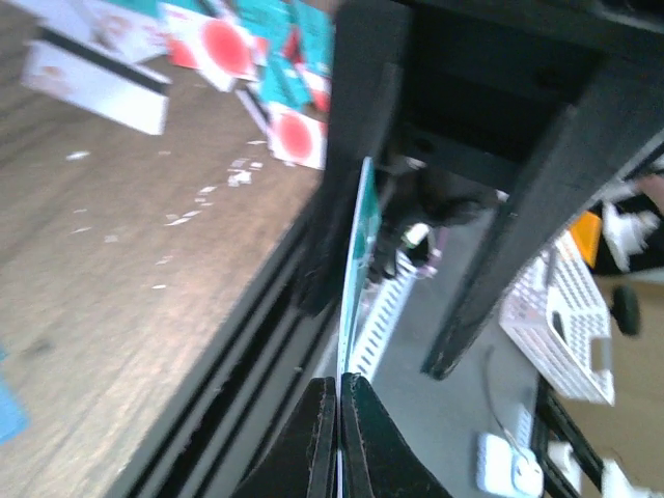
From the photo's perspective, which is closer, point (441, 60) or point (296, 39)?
point (441, 60)

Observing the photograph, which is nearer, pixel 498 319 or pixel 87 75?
pixel 87 75

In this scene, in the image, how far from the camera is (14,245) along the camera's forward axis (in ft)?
0.79

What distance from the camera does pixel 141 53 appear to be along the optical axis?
0.32 meters

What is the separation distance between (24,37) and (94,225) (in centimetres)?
13.1

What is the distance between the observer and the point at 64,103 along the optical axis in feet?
0.90

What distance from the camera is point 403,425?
448 mm

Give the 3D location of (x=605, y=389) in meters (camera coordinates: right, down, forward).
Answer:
(0.486, 0.247, 0.726)

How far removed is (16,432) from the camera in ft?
0.73

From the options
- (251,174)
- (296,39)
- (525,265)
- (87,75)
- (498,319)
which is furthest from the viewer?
(498,319)

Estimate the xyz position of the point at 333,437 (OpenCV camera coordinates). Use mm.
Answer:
(0, 32, 69)

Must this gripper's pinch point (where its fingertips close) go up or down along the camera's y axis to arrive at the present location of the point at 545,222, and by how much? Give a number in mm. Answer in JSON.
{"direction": "up", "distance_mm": 41}

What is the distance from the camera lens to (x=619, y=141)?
8.2 centimetres

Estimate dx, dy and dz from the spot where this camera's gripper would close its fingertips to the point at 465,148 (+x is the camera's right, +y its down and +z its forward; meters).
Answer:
(0.042, -0.069, 0.040)

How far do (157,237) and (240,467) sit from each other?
18.7 centimetres

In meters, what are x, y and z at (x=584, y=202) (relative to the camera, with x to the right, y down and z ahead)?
(0.052, -0.010, 0.085)

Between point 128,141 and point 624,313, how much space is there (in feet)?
9.64

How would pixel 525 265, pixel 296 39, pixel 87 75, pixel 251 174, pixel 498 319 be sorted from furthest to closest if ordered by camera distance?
1. pixel 498 319
2. pixel 296 39
3. pixel 251 174
4. pixel 87 75
5. pixel 525 265

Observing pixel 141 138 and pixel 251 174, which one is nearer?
pixel 141 138

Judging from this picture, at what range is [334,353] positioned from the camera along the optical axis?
399 mm

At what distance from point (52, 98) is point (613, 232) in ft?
4.49

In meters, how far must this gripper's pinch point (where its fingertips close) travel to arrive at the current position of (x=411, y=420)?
0.41

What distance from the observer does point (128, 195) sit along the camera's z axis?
294 millimetres

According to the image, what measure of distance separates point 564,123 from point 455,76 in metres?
0.04

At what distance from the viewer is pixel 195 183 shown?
333mm

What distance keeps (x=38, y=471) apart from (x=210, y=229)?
190 mm

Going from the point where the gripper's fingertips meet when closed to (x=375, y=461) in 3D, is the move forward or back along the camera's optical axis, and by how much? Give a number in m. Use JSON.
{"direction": "back", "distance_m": 0.037}
